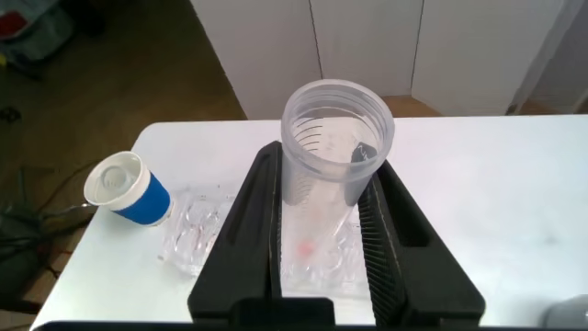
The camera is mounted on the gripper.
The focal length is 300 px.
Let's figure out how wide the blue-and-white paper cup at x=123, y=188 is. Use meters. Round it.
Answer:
0.07
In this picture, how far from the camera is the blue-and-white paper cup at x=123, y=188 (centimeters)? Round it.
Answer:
36
